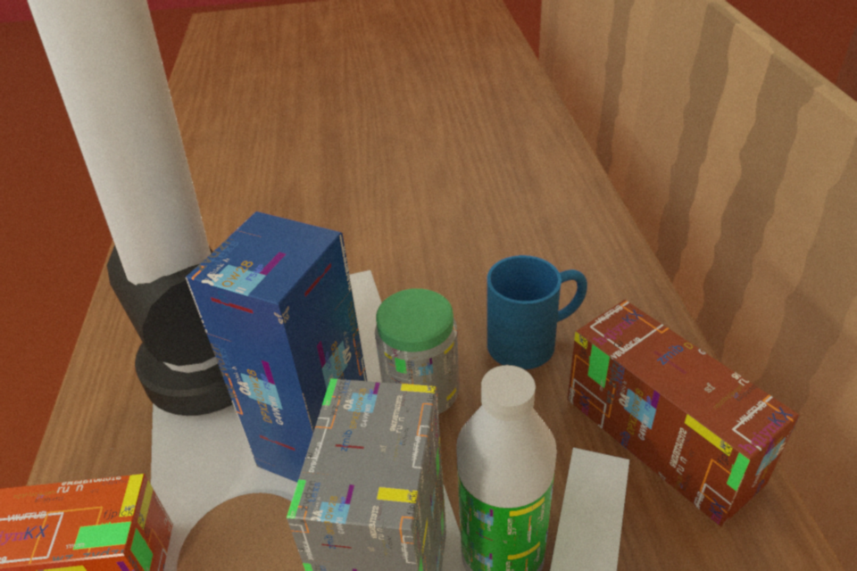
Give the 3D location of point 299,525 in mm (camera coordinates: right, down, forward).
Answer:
(-67, 126, 364)

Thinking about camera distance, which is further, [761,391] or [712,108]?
[712,108]

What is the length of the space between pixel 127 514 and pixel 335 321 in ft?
0.635

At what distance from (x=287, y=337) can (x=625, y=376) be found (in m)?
0.263

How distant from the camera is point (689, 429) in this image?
0.503m

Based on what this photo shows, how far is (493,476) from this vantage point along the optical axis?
16.03 inches

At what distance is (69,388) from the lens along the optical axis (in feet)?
2.181

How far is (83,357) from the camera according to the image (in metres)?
0.695

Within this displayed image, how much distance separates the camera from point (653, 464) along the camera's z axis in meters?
0.559

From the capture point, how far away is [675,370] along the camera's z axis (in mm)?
527

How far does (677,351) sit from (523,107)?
592mm

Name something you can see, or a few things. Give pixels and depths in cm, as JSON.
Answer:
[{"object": "box", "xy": [279, 330], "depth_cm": 43.9}, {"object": "bottle", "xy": [505, 476], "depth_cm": 40.5}]

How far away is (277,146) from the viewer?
3.247ft

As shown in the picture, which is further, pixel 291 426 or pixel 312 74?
pixel 312 74

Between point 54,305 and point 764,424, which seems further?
point 54,305

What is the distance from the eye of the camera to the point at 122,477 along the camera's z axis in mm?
501

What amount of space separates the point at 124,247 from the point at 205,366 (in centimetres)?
13.7

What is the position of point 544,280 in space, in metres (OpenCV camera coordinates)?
(0.108, -0.005, 0.648)
